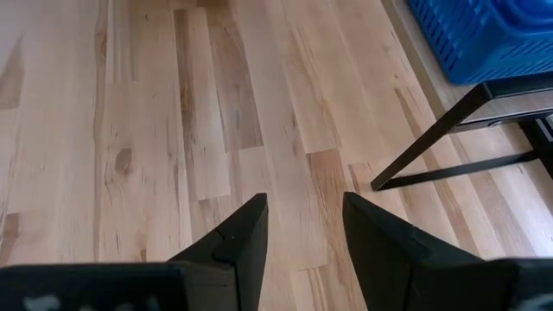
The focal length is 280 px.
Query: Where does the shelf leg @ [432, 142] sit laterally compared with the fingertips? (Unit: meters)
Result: right by 0.09 metres
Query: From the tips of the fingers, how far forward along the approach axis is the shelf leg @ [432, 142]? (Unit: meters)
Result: 0.09 metres
